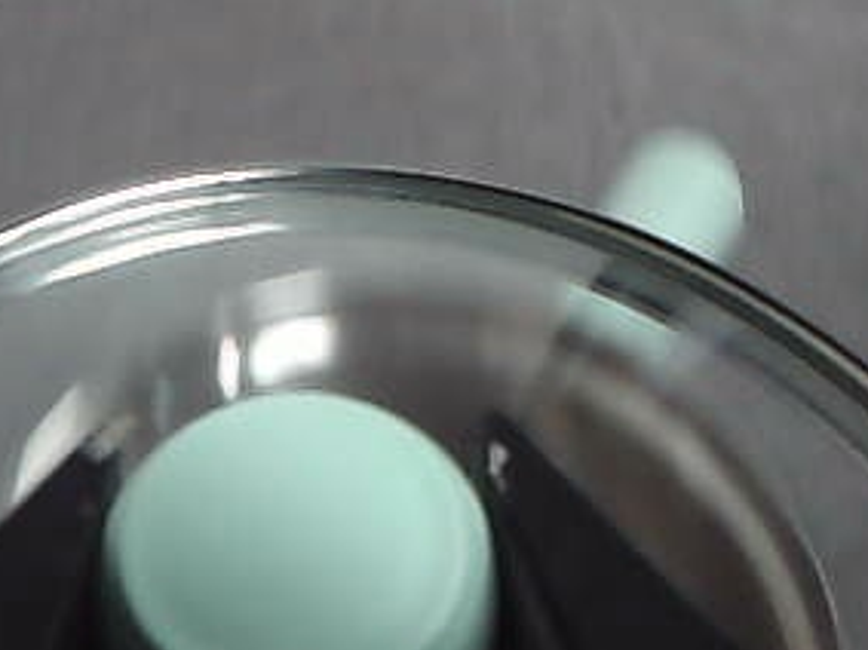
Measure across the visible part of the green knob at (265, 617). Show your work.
Physical span: about 2.8 cm
Opposite edges: (105, 617), (492, 617)
Span in the image = 492 - 105 = 387 px
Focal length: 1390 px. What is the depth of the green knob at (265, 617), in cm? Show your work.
Distance = focal length * physical span / span in the image = 1390 * 2.8 / 387 = 10.1 cm
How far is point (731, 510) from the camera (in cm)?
17.1
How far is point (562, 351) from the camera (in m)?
0.182
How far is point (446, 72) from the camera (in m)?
0.582
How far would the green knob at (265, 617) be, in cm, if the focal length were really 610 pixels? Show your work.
Distance = focal length * physical span / span in the image = 610 * 2.8 / 387 = 4.4 cm
